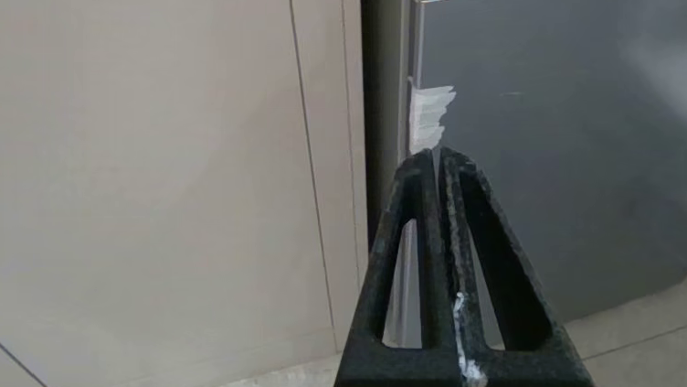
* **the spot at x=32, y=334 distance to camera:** 813 millimetres
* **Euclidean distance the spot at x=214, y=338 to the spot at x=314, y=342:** 193 millimetres
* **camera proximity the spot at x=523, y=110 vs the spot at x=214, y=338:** The spot at x=523, y=110
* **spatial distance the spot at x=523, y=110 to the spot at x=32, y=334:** 696 millimetres
